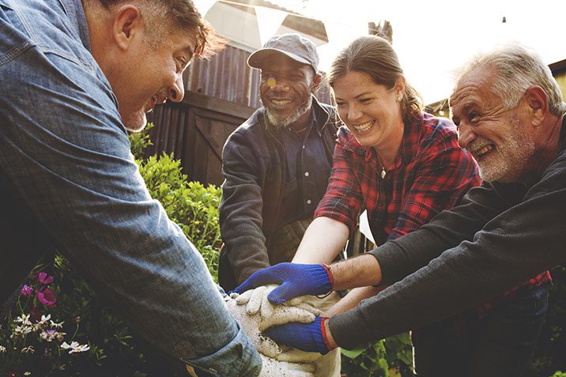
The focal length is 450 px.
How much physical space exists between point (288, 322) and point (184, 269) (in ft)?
2.81

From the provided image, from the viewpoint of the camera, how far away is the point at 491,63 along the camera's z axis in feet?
6.68

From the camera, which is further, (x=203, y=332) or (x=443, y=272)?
(x=443, y=272)

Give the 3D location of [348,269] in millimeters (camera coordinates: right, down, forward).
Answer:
(312, 387, 2146)

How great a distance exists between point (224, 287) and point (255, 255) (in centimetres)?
59

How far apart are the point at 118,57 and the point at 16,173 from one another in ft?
2.12

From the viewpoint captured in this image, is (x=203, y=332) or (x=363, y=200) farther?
(x=363, y=200)

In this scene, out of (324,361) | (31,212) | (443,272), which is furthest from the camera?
(324,361)

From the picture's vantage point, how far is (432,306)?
1.77 metres

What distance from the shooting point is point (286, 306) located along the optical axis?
202 cm

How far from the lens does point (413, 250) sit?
2197 mm

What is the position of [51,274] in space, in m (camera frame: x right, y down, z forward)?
(-1.57, 0.58, 3.07)

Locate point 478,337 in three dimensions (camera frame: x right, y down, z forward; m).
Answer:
(0.92, 0.70, 2.13)

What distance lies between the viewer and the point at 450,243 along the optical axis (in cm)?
221

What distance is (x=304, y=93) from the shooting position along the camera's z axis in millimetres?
3491

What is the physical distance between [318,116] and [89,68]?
97.1 inches

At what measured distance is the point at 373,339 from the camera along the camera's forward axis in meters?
1.85

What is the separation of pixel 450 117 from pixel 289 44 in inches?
61.3

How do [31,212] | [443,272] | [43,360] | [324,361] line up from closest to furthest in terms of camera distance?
[31,212], [443,272], [43,360], [324,361]

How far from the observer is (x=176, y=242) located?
1.28 metres

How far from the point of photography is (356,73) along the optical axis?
2.55m

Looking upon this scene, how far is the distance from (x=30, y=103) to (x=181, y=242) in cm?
53

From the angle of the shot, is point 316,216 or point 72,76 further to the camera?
point 316,216
